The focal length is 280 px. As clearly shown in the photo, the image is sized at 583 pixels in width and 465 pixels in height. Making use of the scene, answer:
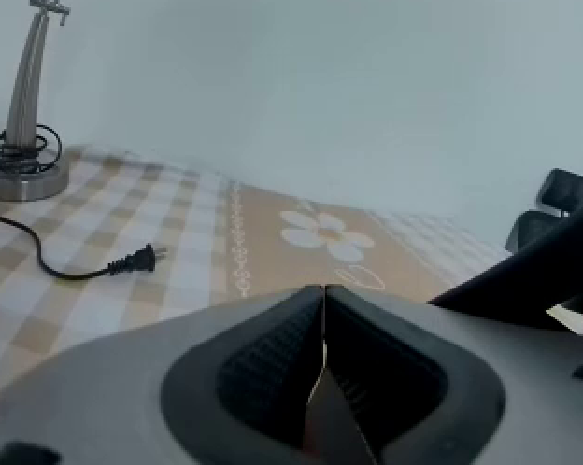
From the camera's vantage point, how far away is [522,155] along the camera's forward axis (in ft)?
2.582

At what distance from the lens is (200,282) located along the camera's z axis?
0.299m

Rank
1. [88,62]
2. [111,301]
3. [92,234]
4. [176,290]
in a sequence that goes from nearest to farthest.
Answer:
1. [111,301]
2. [176,290]
3. [92,234]
4. [88,62]

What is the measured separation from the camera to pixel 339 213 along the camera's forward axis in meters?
0.606

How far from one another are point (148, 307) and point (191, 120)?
1.291 ft

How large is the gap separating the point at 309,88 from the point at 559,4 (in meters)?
1.112

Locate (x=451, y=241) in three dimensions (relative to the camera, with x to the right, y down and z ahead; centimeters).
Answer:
(36.6, 3.7, 60.5)

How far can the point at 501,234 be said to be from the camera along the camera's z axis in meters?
0.924

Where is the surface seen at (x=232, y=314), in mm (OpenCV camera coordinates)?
(-19, 26, 92)

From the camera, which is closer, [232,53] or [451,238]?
[232,53]

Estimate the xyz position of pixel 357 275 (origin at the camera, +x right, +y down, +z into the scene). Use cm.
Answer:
(9.0, 6.1, 39.0)

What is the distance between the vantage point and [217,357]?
68 millimetres

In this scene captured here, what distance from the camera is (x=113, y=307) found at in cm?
23.1

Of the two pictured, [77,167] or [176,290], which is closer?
[176,290]

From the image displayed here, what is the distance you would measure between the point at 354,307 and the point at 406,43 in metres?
0.673

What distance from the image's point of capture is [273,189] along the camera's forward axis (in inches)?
24.32

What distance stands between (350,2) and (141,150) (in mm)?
542

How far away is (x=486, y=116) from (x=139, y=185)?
912 mm

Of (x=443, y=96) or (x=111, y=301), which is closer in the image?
(x=111, y=301)

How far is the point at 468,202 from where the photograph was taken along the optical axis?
0.797 meters

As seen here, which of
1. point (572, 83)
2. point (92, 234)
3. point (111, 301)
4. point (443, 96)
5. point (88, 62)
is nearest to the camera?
point (111, 301)

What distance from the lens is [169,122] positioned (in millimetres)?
502

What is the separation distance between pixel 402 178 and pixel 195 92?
1.769ft
